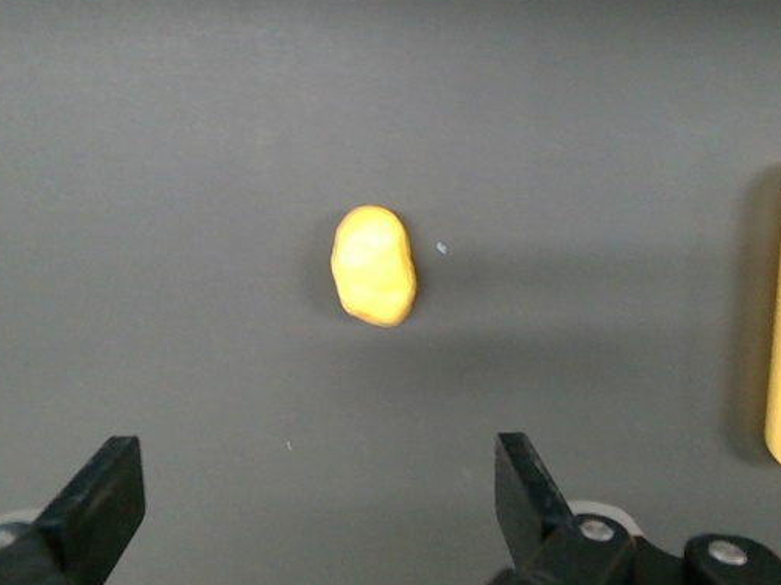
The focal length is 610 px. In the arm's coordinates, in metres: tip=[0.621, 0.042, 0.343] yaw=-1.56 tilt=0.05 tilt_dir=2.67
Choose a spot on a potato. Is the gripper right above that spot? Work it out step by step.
Potato: at (371, 265)
Going straight down, the gripper lands at: (355, 274)
Offset right in the image: about 0.013 m
Offset up in the image: about 0.007 m
Image right, in the arm's axes = (cos(yaw), sin(yaw)) = (cos(-1.56), sin(-1.56)) = (0.011, -1.000)
Image up, in the arm's axes = (-sin(yaw), cos(yaw)) = (1.000, 0.011)
Move = offset right * image right + offset up * image up = 0.013 * (0.011, -1.000) + 0.007 * (1.000, 0.011) = (0.007, -0.013) m
New position = tip + move = (0.621, 0.042) + (0.007, -0.013) = (0.628, 0.029) m
Length of the move = sqrt(0.007^2 + (-0.013)^2) = 0.015 m
Lined up (within 0.02 m)? 0.015 < 0.02, so yes
